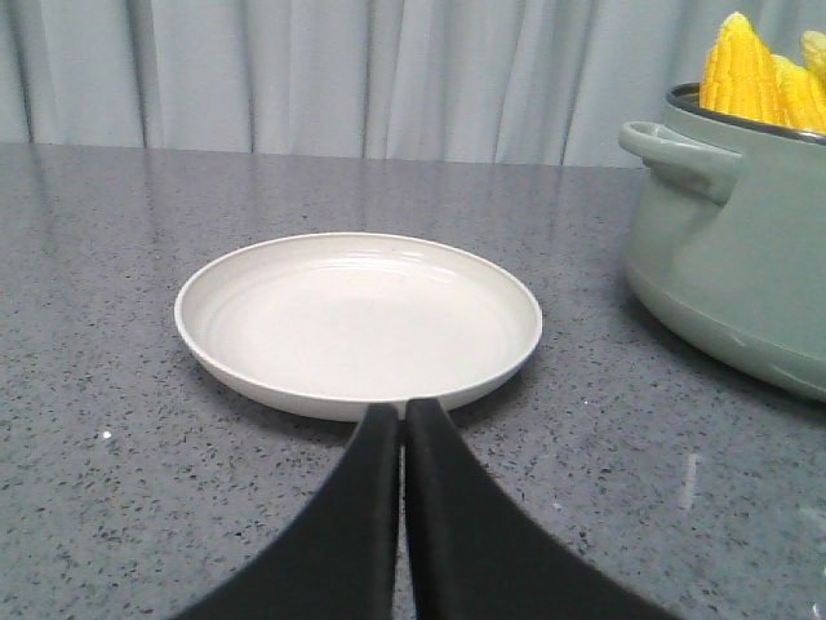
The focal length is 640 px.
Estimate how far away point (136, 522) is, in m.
0.238
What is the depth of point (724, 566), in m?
0.235
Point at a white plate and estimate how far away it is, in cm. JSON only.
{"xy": [323, 326], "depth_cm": 36.4}
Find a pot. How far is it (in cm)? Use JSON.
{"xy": [727, 242], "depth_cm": 31.8}
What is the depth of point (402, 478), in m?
0.104
